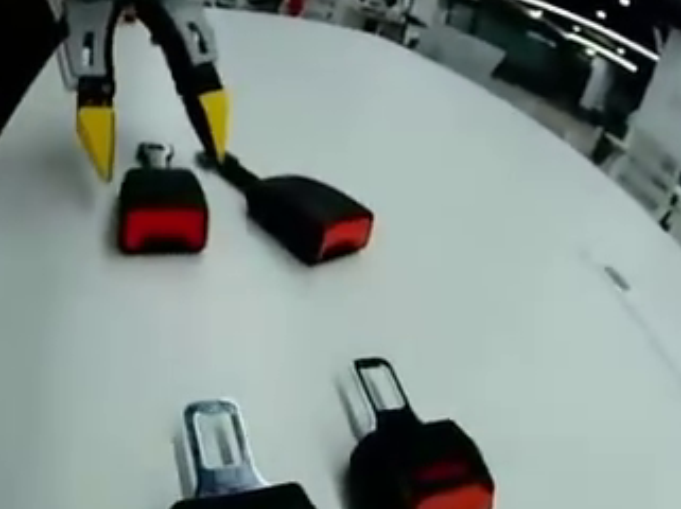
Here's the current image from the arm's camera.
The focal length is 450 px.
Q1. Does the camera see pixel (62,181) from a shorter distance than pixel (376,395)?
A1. nope

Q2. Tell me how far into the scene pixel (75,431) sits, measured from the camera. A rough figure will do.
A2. around 15 centimetres

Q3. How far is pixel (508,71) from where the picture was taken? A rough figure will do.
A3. around 479 centimetres

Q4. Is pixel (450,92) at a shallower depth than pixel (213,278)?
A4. nope

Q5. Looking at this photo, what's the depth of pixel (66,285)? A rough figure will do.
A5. around 21 centimetres

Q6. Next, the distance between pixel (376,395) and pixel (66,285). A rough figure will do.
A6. around 17 centimetres

